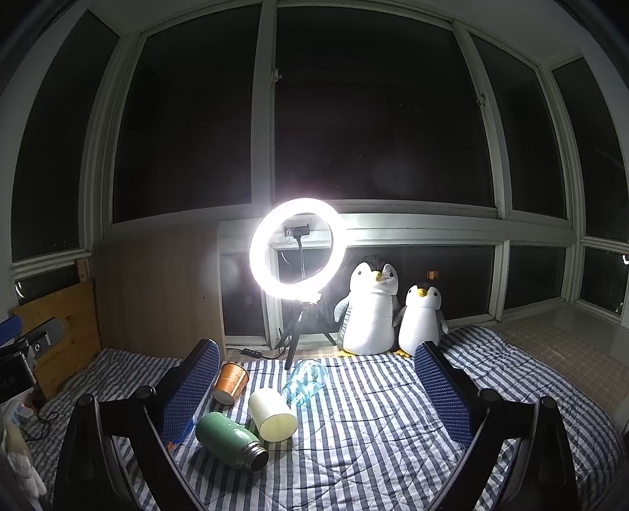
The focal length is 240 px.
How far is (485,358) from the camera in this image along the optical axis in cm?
50.4

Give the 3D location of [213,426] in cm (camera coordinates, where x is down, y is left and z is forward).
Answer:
(26.2, 17.2, 32.2)

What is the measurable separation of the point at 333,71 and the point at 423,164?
470 mm

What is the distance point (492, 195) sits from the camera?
76.4 centimetres

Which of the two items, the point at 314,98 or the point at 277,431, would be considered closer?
the point at 277,431

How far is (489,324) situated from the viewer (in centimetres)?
79.6

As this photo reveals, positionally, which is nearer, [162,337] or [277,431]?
[277,431]

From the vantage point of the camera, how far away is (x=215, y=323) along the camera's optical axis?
658 mm

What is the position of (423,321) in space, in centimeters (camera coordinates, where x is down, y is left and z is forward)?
(13.8, -29.8, 61.4)

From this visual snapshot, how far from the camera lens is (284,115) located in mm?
674

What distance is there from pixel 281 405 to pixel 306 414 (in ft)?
0.290

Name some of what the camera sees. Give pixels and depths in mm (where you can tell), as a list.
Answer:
- green flask [230,439]: 301 mm
- clear blue glass mug [305,381]
- tripod [298,245]: 673 mm
- cream cup [272,414]: 364 mm

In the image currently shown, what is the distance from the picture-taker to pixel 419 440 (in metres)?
0.337

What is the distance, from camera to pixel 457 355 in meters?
0.570

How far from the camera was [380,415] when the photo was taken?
1.400 feet

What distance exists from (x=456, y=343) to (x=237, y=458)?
65.3cm

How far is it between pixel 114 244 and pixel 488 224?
4.502ft

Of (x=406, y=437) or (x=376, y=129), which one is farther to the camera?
(x=376, y=129)
